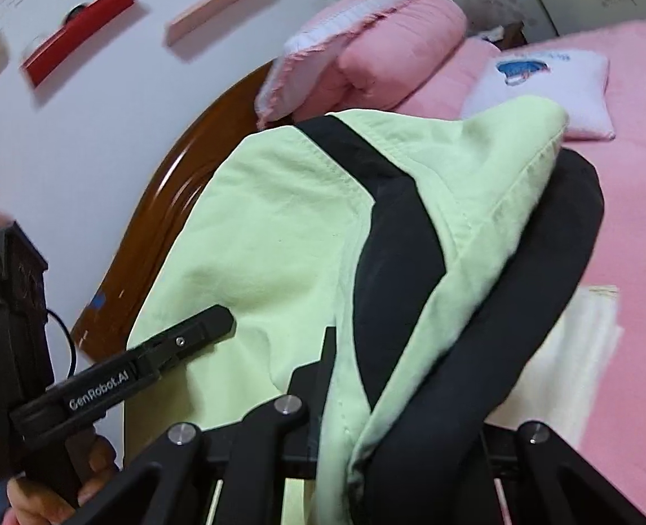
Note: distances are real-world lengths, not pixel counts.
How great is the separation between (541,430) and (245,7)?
1.456 meters

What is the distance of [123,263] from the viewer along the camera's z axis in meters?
0.899

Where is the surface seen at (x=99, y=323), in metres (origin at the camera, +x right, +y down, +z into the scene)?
(-0.672, 0.187, 0.863)

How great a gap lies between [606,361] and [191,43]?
4.490 feet

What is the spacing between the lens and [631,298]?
11.74 inches

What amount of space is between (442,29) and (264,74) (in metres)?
0.605

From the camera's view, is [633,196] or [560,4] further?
[560,4]

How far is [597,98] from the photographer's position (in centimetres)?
49.8

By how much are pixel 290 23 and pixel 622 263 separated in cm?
136.7

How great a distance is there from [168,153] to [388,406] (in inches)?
41.83

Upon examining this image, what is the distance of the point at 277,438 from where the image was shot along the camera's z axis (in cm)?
7.2

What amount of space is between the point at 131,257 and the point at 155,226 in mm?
118

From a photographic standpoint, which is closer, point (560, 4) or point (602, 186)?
point (602, 186)

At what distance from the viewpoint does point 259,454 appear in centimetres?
6.5

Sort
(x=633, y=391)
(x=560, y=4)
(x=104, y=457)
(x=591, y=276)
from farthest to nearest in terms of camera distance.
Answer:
(x=560, y=4) > (x=591, y=276) > (x=633, y=391) > (x=104, y=457)

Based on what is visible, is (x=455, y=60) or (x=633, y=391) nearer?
(x=633, y=391)

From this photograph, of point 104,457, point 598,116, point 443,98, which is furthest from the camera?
point 443,98

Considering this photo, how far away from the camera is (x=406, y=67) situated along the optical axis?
0.738 m

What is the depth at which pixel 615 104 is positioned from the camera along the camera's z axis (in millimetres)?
484

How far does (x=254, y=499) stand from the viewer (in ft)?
0.175

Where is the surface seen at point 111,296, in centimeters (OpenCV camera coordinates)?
(-62.9, 10.7, 88.2)

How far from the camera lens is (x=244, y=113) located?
3.309 ft

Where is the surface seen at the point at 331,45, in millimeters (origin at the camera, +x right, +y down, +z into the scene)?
(10, -494, 676)
